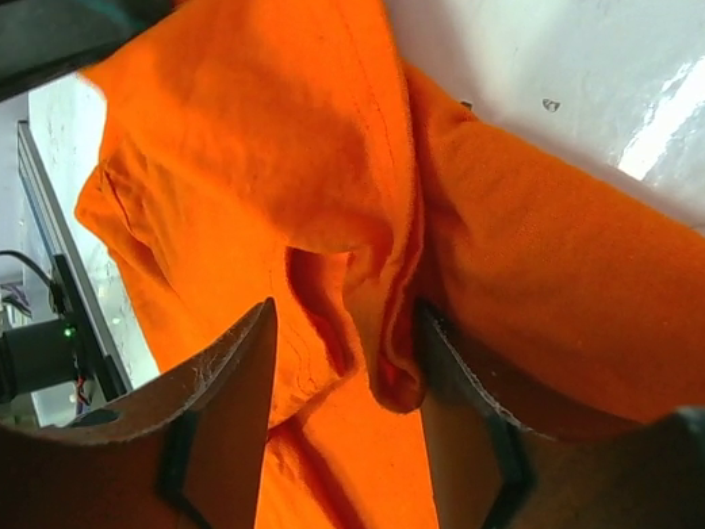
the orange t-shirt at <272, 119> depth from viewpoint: 14.1cm
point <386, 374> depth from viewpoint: 13.1cm
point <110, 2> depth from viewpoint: 14.0cm
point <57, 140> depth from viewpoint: 49.4cm
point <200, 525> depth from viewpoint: 7.8cm
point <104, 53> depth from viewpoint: 14.9cm
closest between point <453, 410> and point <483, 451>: point <483, 451>
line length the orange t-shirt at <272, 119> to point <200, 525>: 10.0cm
